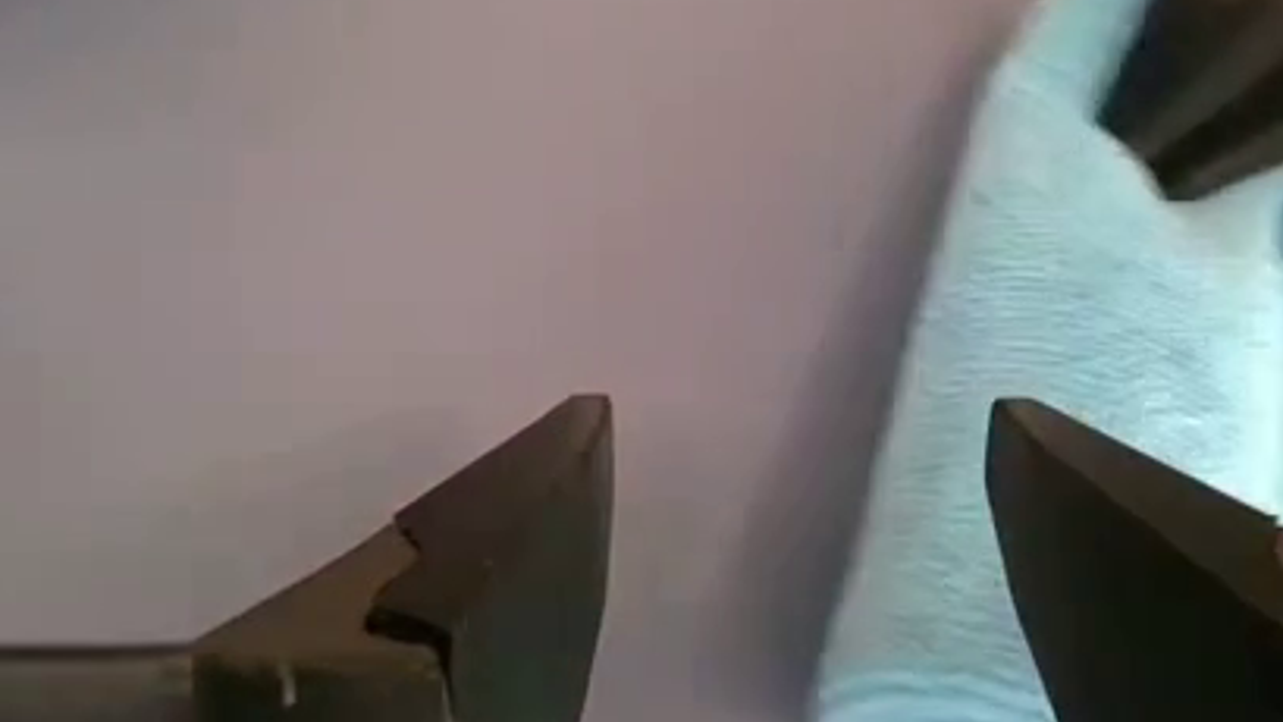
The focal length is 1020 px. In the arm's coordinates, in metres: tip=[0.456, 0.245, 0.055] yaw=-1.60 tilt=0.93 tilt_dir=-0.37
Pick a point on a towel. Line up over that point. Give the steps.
Towel: at (1212, 324)
Spot straight below the gripper: (612, 551)
Error right in the picture: about 0.099 m
Error up in the picture: about 0.042 m
Picture right, in the arm's axes = (cos(yaw), sin(yaw)) = (cos(-1.60), sin(-1.60)) = (-0.029, -1.000)
Picture up, in the arm's axes = (-sin(yaw), cos(yaw)) = (1.000, -0.029)
Move = error right * picture right + error up * picture up = 0.099 * (-0.029, -1.000) + 0.042 * (1.000, -0.029) = (0.039, -0.100) m
Target = tip + move = (0.456, 0.245) + (0.039, -0.100) = (0.495, 0.145) m
Length of the move = sqrt(0.039^2 + (-0.100)^2) = 0.107 m
Already lined up (within 0.02 m)? 0.107 >= 0.02, so no
